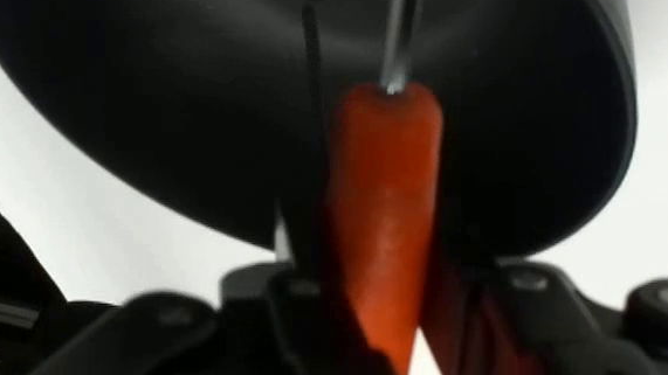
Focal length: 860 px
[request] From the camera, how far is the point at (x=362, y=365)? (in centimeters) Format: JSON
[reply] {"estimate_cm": 9.9}
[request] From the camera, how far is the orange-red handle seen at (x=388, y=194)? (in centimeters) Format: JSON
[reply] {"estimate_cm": 14.8}
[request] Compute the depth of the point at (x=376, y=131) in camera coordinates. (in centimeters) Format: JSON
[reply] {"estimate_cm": 14.8}
